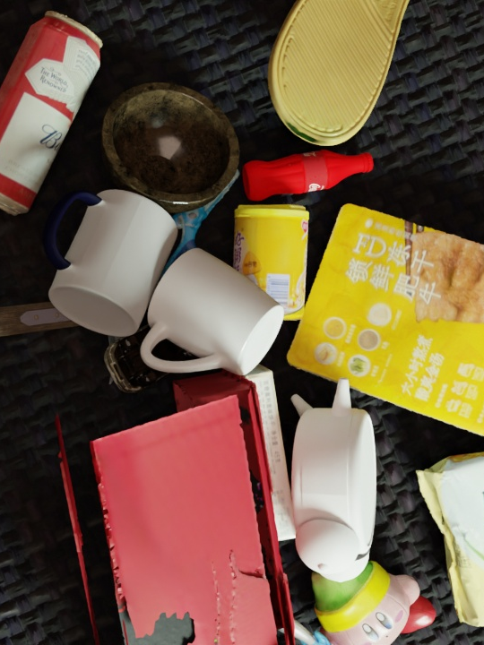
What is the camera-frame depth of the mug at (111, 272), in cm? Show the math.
Edges: (111, 189), (111, 336)
Physical size parallel to the image plane ≈ 12.2 cm
Size in pixels = 336 − 189 = 147 px
Focal length ≈ 820 px
Depth = focal length × physical size / size in pixels = 820 × 12.2 / 147 = 68.1 cm
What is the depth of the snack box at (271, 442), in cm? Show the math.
Edges: (258, 367), (291, 539)
Physical size parallel to the image plane ≈ 16.0 cm
Size in pixels = √((291 − 258)² + (539 − 367)²) = 175 px
Depth = focal length × physical size / size in pixels = 820 × 16.0 / 175 = 75.0 cm
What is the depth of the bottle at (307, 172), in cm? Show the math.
Edges: (243, 183), (373, 161)
Physical size parallel to the image plane ≈ 12.1 cm
Size in pixels = √((373 − 243)² + (183 − 161)²) = 132 px
Depth = focal length × physical size / size in pixels = 820 × 12.1 / 132 = 75.2 cm
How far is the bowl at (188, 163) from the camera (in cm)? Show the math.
Edges: (102, 147), (240, 147)
Physical size parallel to the image plane ≈ 12.1 cm
Size in pixels = 240 − 102 = 138 px
Depth = focal length × physical size / size in pixels = 820 × 12.1 / 138 = 71.9 cm
